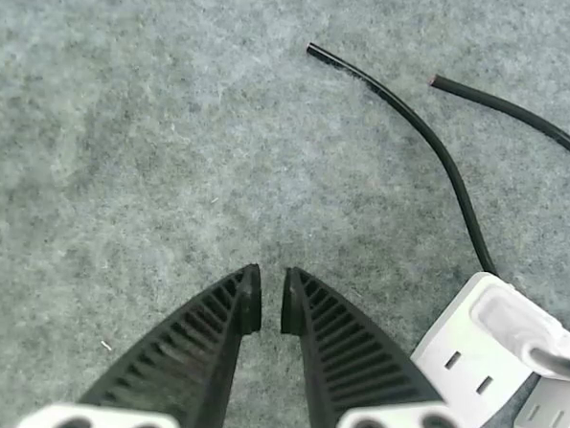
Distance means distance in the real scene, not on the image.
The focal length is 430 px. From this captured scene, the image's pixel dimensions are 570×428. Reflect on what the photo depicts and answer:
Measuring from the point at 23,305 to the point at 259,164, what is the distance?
94mm

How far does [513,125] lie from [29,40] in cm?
20.0

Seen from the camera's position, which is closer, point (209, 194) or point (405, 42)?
point (209, 194)

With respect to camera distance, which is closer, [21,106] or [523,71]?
[21,106]

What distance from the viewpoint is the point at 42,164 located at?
15.5cm

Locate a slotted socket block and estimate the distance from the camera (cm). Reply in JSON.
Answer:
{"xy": [459, 364], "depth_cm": 15.2}

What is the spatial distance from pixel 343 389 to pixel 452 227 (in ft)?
0.365

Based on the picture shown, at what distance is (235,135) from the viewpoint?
0.168 meters

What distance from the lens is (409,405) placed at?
0.262 ft

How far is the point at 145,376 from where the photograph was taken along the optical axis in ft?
0.252

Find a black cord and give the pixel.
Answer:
(448,169)

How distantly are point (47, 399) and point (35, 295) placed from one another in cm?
3.4

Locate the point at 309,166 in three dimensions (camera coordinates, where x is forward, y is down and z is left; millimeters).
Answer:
(171, -19, -10)

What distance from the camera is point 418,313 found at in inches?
6.57

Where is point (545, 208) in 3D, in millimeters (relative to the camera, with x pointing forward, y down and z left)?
(185, -2, -113)

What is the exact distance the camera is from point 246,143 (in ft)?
0.553

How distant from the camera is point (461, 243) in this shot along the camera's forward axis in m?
0.175

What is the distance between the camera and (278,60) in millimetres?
177

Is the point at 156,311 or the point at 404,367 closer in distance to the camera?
the point at 404,367
